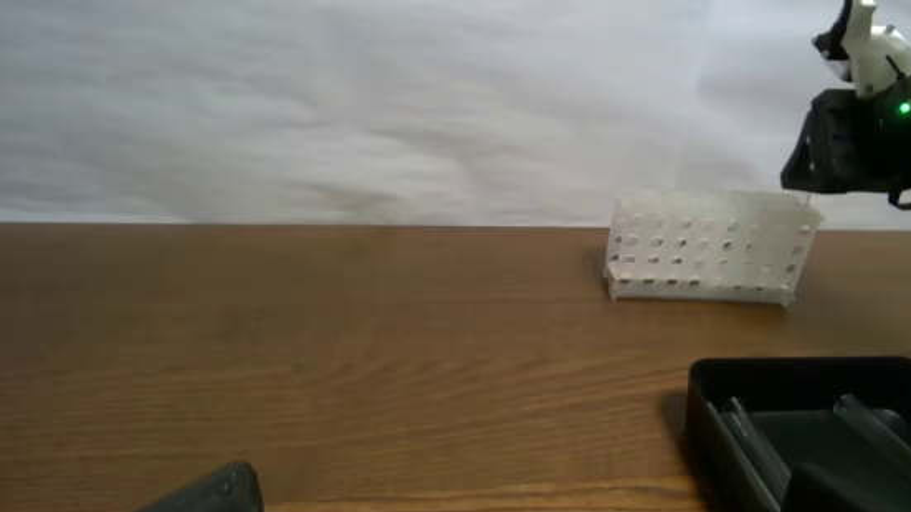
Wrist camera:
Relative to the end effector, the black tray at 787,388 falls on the right.
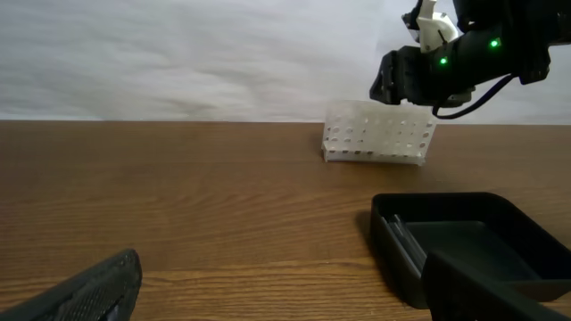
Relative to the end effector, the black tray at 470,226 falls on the right.
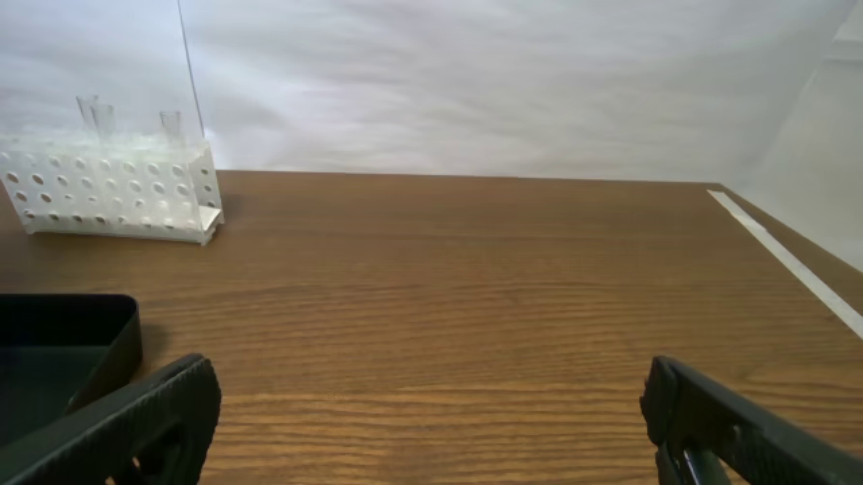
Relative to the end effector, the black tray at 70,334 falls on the left.
